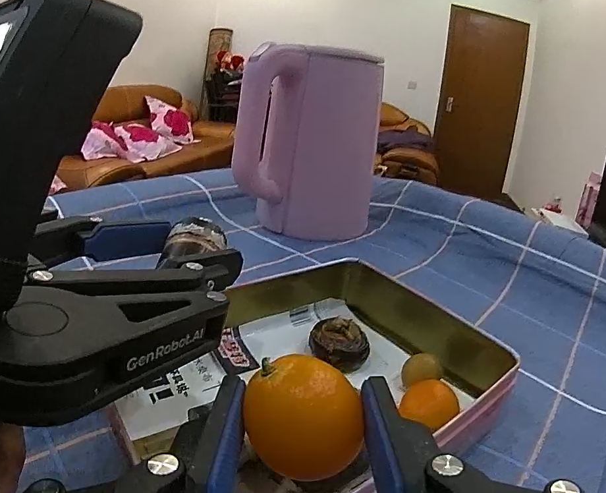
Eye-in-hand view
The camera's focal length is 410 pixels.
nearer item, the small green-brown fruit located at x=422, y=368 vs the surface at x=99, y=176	the small green-brown fruit located at x=422, y=368
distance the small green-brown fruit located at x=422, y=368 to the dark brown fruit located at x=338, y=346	2.1 inches
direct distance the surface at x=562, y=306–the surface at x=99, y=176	79.1 inches
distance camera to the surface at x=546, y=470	6.9 inches
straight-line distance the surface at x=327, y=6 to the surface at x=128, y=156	115.9 inches
